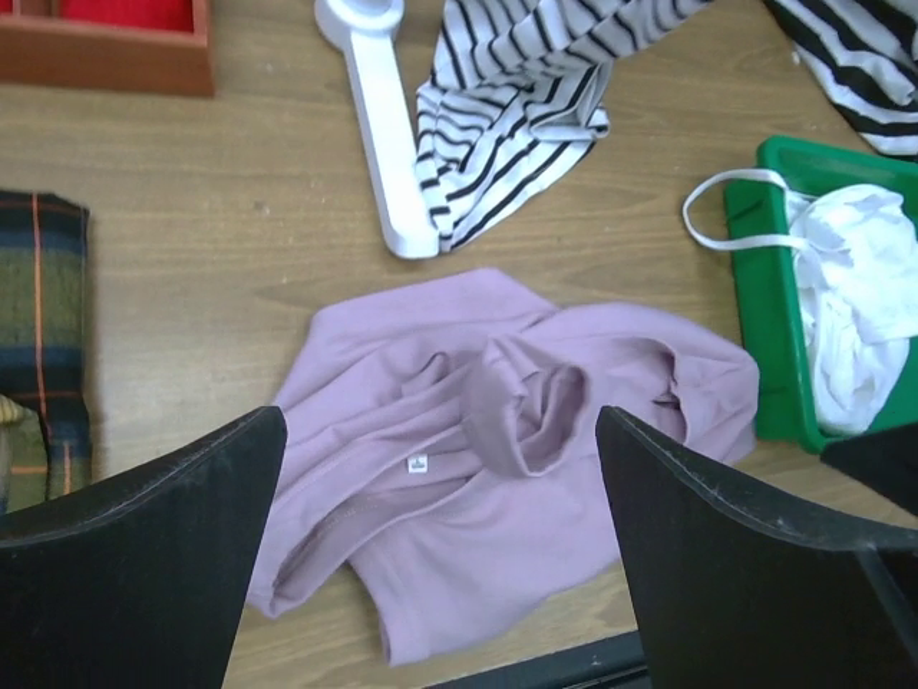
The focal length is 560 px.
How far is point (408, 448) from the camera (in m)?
0.32
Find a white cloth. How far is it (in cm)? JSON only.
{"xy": [849, 236], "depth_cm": 47.4}
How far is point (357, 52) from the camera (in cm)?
37.4
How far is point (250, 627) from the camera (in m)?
0.31
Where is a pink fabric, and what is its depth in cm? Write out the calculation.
Pixel: (464, 369)
Opposite edges: (459, 647), (545, 300)
Size in the image = sqrt((545 - 459)^2 + (647 - 300)^2) = 357 px
True size ≈ 22.7 cm
Depth = focal length * true size / size in the image = 560 * 22.7 / 357 = 35.6 cm
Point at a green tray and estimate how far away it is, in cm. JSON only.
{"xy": [814, 168], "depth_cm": 46.9}
